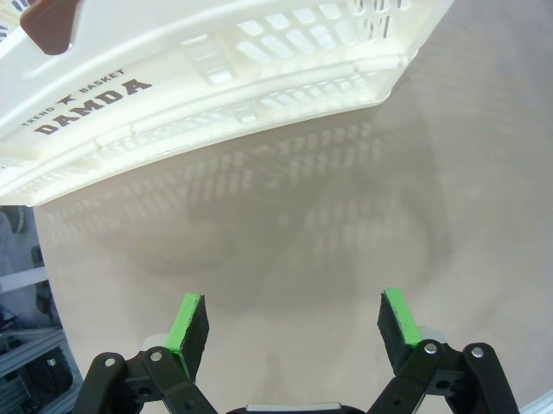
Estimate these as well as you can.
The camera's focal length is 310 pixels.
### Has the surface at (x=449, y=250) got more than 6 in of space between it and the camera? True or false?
True.

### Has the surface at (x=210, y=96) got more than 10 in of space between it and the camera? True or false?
False.

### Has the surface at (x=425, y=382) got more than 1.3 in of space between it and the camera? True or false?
True.

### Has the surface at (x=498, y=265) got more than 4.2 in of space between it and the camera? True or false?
True.

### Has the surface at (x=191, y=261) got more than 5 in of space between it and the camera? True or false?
True.

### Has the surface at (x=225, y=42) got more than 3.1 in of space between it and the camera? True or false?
True.

